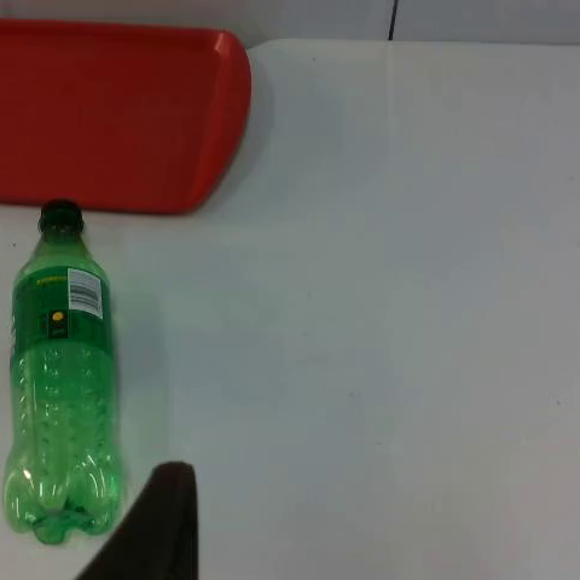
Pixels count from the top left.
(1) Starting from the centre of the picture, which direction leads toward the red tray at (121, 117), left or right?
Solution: left
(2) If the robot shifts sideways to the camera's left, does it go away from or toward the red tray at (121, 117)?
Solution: toward
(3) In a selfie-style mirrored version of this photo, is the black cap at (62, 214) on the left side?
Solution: no
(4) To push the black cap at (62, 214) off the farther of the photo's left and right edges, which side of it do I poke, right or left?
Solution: left
